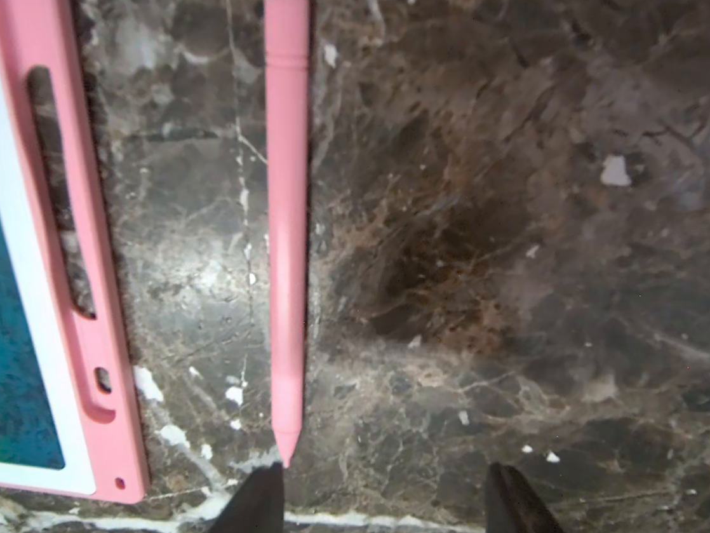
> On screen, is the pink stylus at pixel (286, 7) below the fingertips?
no
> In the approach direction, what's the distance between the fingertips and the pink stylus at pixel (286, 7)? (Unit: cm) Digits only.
3.3
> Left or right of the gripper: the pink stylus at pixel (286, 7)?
left
